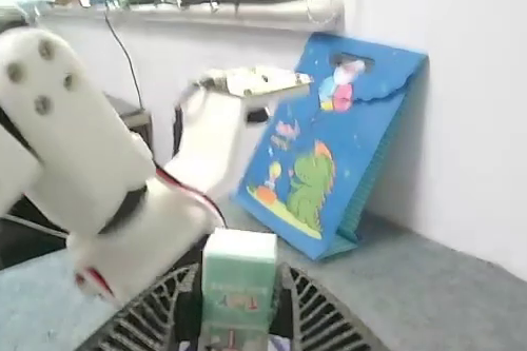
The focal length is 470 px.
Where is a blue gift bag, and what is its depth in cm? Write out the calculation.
Pixel: (307, 182)
Edges: (288, 241), (362, 41)
Span in the image = √((362 - 288)² + (241 - 41)²) = 213 px
Physical span ≈ 27.0 cm
Depth = focal length × physical span / span in the image = 470 × 27.0 / 213 = 59.6 cm
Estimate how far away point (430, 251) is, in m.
0.578
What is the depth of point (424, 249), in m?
0.581
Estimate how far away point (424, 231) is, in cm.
61.5
